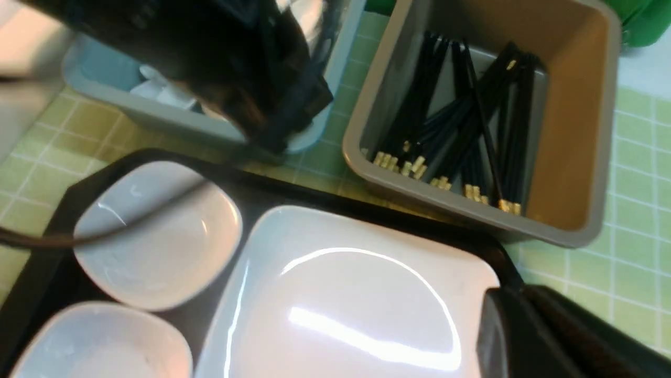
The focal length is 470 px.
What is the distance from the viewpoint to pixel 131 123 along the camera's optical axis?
0.488 meters

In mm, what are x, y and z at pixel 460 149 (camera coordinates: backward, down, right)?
(-504, -51, 122)

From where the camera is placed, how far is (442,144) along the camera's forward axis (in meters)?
0.506

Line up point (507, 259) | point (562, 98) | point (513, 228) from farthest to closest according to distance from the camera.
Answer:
point (562, 98) > point (507, 259) > point (513, 228)

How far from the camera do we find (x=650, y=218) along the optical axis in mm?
512

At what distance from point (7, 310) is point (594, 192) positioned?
0.491m

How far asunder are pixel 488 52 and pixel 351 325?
372 millimetres

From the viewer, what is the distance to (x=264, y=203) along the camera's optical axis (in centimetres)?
46.3

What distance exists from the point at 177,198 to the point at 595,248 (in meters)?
0.419

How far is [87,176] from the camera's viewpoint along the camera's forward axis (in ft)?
1.505

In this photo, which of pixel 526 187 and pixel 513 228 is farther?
pixel 526 187

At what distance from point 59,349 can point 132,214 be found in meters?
0.123

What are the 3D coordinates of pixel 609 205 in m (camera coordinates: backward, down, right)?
(-0.515, 0.008, 0.285)

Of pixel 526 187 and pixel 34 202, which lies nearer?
pixel 34 202

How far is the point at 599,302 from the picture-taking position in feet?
1.526

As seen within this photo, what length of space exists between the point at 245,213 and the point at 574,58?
1.303ft

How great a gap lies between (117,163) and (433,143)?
0.313 m

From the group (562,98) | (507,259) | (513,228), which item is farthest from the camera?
(562,98)

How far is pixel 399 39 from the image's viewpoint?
1.517 feet

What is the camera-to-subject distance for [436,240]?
1.518ft

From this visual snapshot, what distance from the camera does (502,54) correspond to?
1.846 ft

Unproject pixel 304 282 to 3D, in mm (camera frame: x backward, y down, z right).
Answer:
(-432, 77, -37)

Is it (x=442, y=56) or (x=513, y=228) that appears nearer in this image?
(x=513, y=228)
